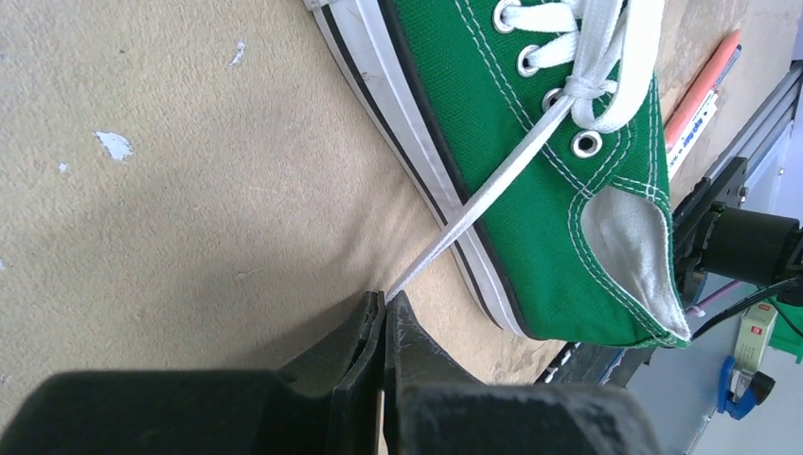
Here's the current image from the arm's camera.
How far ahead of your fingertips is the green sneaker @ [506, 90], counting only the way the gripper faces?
About 2.9 centimeters, forward only.
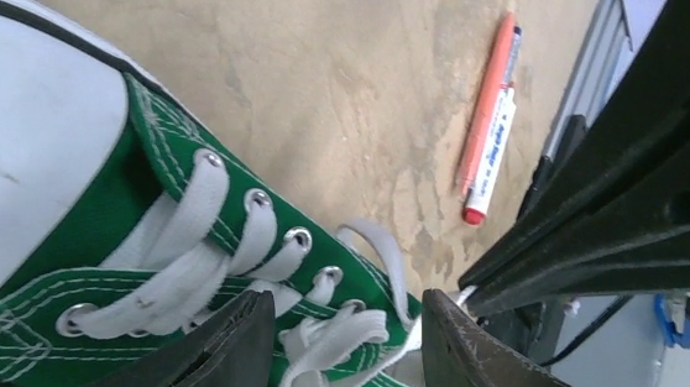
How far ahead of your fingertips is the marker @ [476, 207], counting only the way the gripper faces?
About 14.6 centimeters, forward only.
